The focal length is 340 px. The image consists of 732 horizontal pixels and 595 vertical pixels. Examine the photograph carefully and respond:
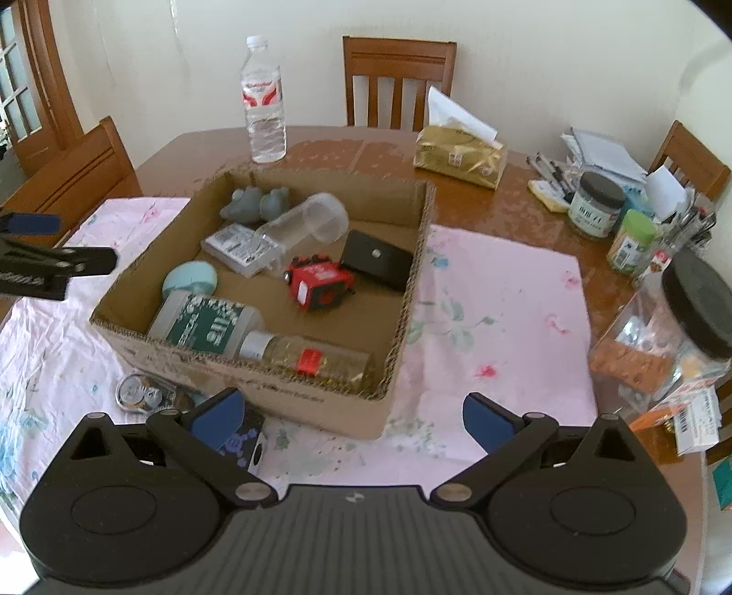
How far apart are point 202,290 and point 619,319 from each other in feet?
1.275

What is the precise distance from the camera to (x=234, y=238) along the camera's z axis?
34.9 centimetres

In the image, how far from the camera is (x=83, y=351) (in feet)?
0.957

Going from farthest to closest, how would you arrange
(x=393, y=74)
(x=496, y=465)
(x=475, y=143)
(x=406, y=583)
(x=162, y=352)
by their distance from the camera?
(x=393, y=74) > (x=475, y=143) > (x=162, y=352) > (x=496, y=465) > (x=406, y=583)

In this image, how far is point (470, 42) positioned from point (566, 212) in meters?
0.868

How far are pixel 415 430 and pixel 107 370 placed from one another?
0.305 meters

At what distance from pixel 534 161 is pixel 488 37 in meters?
0.718

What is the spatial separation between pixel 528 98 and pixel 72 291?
1378 millimetres

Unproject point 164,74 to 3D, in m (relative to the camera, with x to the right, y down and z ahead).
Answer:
(-0.859, -1.078, 1.065)

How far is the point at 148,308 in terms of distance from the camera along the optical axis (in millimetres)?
294

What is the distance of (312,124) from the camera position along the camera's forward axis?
1.203 meters

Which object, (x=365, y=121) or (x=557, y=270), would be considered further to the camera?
(x=365, y=121)

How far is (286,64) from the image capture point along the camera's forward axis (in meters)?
1.015

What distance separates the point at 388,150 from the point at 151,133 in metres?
1.508

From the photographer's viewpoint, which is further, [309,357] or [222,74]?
[222,74]

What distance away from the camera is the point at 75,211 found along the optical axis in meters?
0.498

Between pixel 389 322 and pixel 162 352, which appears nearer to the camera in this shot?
pixel 162 352

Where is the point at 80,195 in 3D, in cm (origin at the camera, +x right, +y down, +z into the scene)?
(-56.6, -24.6, 49.7)

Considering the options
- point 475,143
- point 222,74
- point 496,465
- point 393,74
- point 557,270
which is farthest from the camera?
point 222,74

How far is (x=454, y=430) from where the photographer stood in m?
0.244

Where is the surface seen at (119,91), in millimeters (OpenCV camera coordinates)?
(-1198, -1130, 1128)

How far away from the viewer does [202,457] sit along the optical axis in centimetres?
6.6

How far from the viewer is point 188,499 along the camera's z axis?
0.050 m
